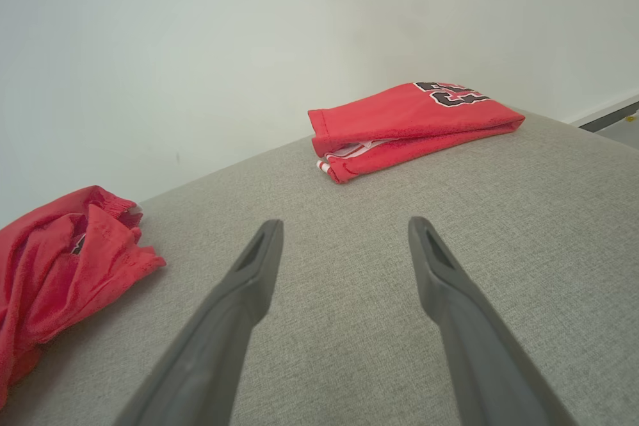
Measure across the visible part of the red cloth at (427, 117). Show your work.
Real size ~ 20.0 cm
Edges: (315, 150), (492, 99)
Apparent size = sqrt((492 - 315)**2 + (150 - 99)**2) = 184 px
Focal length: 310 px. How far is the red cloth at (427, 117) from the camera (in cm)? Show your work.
Depth = focal length * real size / apparent size = 310 * 20.0 / 184 = 33.7 cm
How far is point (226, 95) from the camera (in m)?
0.56
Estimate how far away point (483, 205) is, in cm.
23.7
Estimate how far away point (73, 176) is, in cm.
54.5
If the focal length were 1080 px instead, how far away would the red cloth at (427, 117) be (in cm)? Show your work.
Depth = focal length * real size / apparent size = 1080 * 20.0 / 184 = 117.4 cm
